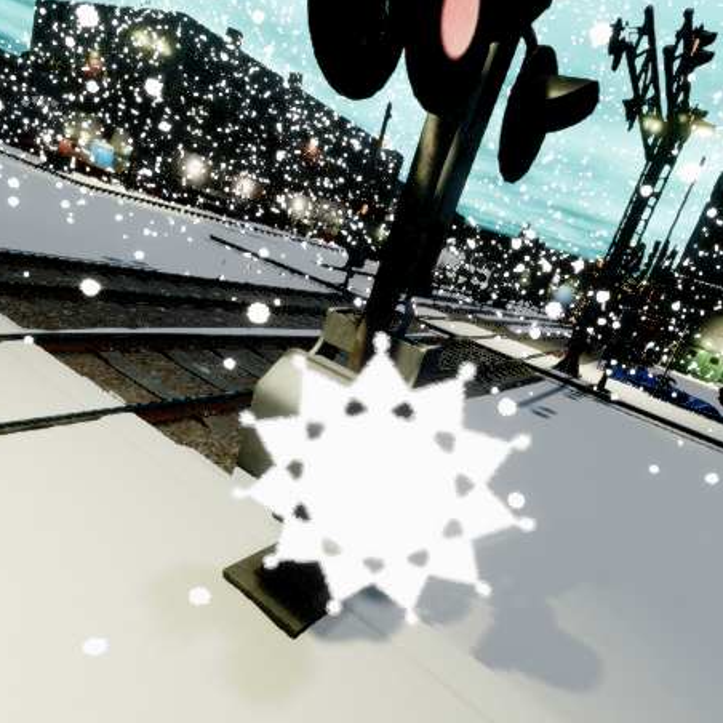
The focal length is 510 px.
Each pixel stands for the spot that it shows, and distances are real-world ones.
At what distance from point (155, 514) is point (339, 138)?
68.7 meters

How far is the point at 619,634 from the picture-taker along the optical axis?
15.5 ft

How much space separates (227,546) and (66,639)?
125 centimetres

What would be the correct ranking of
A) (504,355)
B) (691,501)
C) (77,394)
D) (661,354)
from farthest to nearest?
(661,354) → (504,355) → (691,501) → (77,394)

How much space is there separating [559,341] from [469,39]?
102 feet

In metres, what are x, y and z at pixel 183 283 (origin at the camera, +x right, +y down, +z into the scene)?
(-4.56, -1.97, 13.21)

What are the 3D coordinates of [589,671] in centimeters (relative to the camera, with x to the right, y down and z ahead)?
(188, 255, 412)

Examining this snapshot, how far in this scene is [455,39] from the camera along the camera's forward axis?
2.19 metres

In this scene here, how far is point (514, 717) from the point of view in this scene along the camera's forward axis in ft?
9.99

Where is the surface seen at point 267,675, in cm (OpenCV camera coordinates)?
(-53, 178, 285)

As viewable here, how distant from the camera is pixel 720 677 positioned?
15.0 feet

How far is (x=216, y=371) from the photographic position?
7.93 meters

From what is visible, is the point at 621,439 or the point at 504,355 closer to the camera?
the point at 621,439

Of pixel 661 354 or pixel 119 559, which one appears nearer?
pixel 119 559

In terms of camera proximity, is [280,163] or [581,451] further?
[280,163]

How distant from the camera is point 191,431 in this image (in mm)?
5754

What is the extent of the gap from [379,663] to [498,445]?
137 inches

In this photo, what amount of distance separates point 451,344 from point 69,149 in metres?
48.0

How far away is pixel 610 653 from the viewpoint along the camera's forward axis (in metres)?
4.39

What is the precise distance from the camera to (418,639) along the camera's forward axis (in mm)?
3427

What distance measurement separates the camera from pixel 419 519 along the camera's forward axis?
249 millimetres

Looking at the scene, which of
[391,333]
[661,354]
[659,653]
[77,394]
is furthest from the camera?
[661,354]

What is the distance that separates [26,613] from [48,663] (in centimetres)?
37
